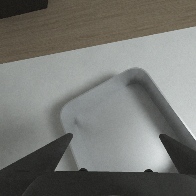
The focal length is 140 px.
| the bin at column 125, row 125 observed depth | 13 in |
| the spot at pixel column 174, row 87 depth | 13 in |
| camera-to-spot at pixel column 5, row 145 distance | 16 in |
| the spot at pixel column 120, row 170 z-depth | 12 in |
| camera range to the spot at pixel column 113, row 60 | 16 in |
